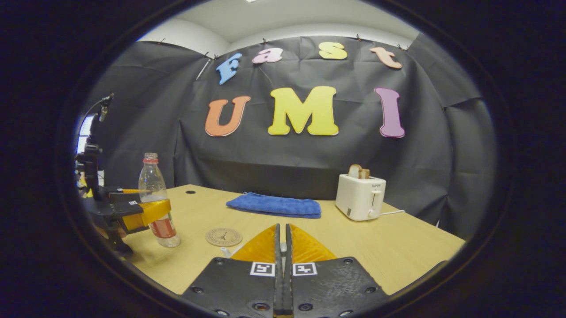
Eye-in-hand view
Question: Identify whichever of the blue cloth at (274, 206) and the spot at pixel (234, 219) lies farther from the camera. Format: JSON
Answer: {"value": "blue cloth at (274, 206)"}

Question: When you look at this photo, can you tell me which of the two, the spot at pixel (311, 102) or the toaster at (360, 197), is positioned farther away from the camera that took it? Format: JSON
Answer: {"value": "spot at pixel (311, 102)"}

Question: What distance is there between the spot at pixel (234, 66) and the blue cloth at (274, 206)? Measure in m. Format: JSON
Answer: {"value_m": 1.216}

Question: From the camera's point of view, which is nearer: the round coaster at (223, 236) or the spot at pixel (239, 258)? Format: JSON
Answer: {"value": "spot at pixel (239, 258)"}

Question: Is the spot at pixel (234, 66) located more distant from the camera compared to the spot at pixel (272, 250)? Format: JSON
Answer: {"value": true}

